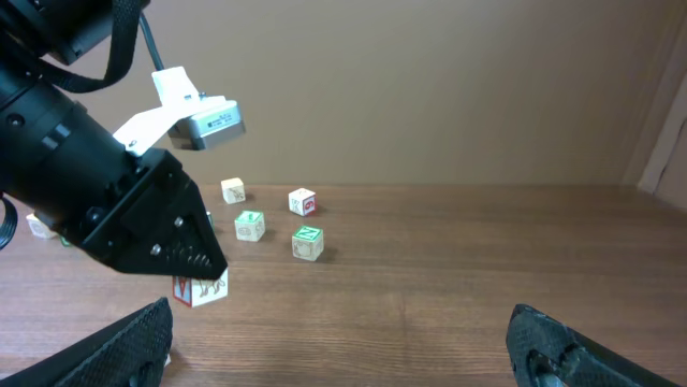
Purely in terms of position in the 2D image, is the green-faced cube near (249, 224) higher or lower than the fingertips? higher
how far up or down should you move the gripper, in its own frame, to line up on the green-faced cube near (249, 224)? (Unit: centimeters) down 15.6 centimetres
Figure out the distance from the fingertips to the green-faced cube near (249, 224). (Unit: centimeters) 38.2 centimetres
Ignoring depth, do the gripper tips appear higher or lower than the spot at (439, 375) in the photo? higher
